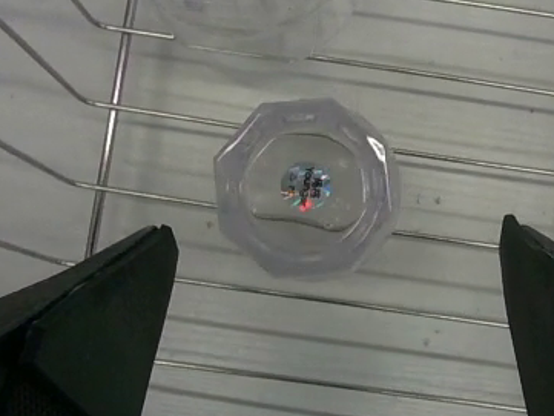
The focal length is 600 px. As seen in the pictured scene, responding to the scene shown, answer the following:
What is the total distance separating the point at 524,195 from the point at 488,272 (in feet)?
0.114

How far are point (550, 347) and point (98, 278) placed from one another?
8.4 centimetres

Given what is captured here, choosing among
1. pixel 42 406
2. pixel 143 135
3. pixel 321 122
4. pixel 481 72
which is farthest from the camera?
pixel 143 135

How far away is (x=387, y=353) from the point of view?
0.802ft

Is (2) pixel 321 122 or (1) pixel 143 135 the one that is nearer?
(2) pixel 321 122

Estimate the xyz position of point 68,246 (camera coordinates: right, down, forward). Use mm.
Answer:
(-85, 15, 263)

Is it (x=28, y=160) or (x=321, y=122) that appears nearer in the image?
(x=321, y=122)

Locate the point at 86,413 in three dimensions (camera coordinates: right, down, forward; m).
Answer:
(-0.033, 0.036, 0.111)

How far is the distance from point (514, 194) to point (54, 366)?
0.192 m

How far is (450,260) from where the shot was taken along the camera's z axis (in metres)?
0.240

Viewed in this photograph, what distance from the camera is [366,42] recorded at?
245mm

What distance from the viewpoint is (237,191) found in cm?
16.1

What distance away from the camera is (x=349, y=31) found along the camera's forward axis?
246 mm

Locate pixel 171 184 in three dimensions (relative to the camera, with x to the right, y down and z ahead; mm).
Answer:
(-43, -10, 257)

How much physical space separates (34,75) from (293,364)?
16.3 centimetres

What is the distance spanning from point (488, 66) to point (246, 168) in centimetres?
13.2

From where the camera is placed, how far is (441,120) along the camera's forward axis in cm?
24.0

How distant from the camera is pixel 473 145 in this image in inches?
9.39

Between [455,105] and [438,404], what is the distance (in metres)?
0.123

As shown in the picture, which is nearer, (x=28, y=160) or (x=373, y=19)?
(x=373, y=19)

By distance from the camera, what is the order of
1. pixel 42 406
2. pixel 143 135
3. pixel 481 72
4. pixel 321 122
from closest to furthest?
pixel 42 406 → pixel 321 122 → pixel 481 72 → pixel 143 135

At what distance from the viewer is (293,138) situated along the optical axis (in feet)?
0.516

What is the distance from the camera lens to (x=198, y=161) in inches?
10.05
